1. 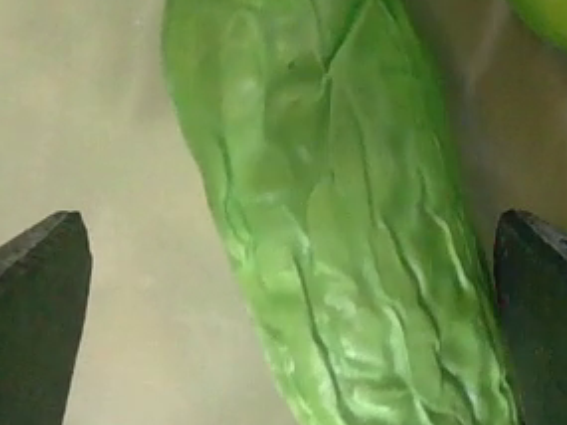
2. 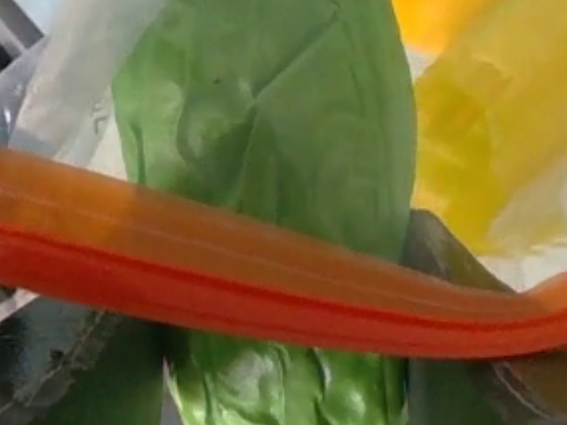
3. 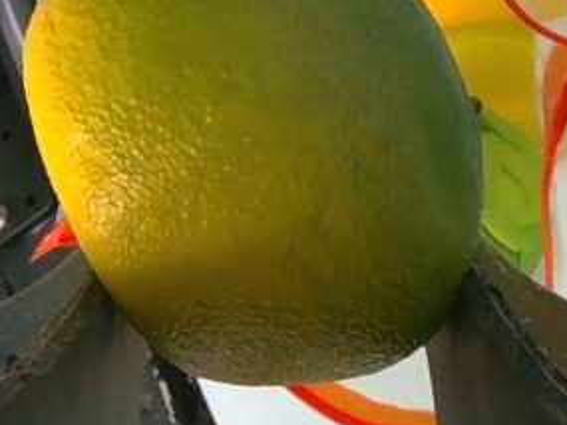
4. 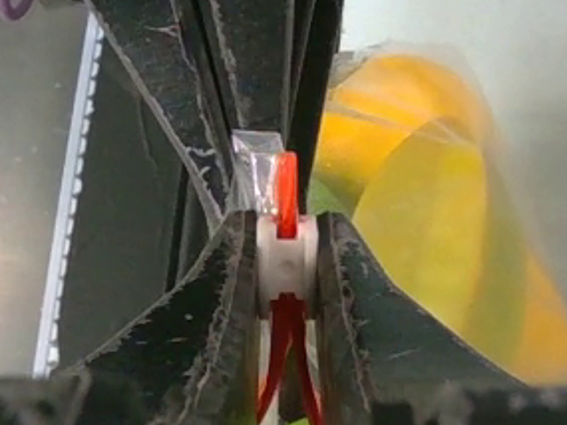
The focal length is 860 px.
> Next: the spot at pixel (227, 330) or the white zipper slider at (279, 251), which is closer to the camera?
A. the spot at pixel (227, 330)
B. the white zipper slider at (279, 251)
A
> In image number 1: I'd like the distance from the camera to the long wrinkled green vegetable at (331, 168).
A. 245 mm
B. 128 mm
B
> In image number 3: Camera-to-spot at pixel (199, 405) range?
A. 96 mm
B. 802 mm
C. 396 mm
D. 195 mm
C
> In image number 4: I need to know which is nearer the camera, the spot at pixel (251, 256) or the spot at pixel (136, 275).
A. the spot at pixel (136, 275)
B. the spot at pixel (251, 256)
B
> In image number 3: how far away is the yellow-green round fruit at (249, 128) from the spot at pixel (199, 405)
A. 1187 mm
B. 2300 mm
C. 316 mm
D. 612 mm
C
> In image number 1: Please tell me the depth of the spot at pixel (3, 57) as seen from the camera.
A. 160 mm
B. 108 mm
A
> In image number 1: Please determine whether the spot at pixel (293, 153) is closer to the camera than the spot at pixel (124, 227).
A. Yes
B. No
A
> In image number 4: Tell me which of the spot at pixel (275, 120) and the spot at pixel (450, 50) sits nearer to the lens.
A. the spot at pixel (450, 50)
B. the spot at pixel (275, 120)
B
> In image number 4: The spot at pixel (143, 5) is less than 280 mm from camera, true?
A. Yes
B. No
A
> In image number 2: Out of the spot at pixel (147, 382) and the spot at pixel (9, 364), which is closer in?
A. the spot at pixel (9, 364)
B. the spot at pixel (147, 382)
A
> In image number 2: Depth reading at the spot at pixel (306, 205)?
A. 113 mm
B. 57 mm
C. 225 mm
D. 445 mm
A
